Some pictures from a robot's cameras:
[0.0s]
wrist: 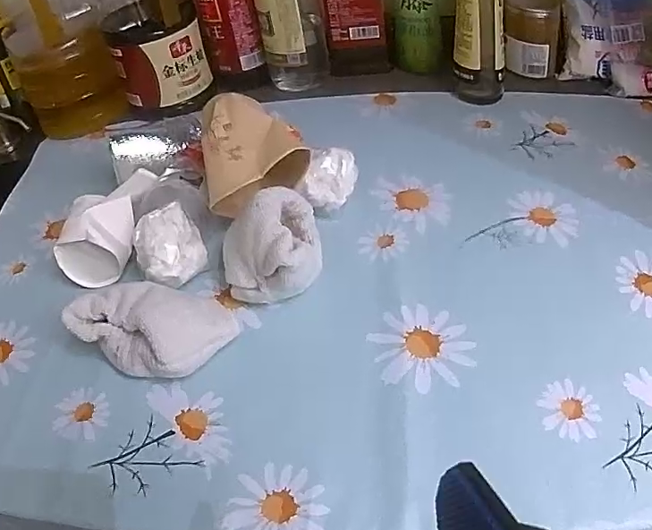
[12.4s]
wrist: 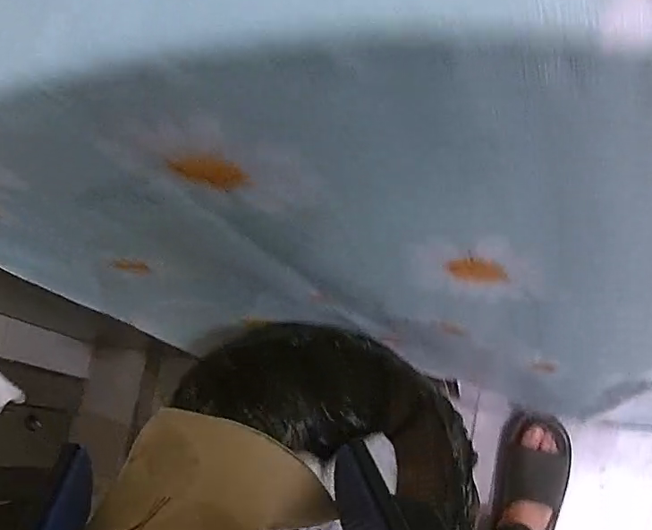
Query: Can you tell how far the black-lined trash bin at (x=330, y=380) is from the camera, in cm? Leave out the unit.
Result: 47.3
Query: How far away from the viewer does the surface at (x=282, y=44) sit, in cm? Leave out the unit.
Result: 9.1
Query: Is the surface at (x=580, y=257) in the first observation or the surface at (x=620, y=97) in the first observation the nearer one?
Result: surface at (x=580, y=257) in the first observation
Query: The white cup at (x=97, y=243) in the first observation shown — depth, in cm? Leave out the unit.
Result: 36.7
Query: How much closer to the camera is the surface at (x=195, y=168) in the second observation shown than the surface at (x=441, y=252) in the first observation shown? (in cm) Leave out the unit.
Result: 24.8
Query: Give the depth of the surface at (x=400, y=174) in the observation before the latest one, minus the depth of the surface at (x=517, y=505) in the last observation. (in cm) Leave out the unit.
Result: -31.0
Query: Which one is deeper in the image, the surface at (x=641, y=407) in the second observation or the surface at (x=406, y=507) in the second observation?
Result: surface at (x=641, y=407) in the second observation
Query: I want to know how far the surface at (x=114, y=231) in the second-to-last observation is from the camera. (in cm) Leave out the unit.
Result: 38.0
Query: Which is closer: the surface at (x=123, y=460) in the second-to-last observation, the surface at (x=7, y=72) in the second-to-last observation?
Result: surface at (x=123, y=460) in the second-to-last observation
